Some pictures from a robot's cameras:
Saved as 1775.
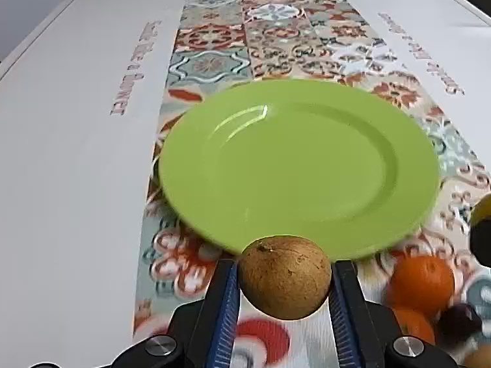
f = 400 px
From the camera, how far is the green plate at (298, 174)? 31.0 centimeters
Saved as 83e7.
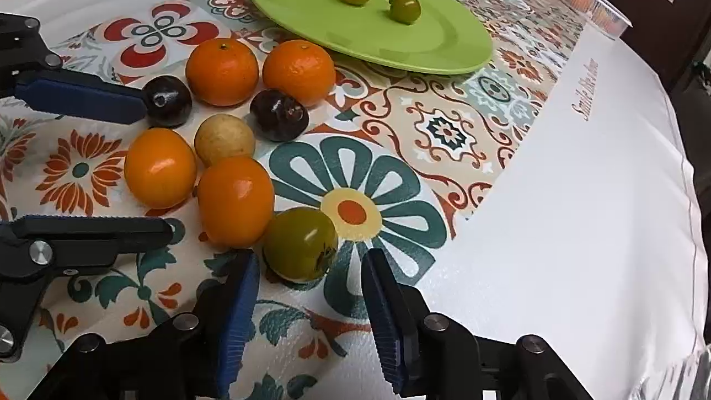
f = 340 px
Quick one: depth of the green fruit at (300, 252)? 11.3 centimeters
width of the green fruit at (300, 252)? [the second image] 2.6 centimeters
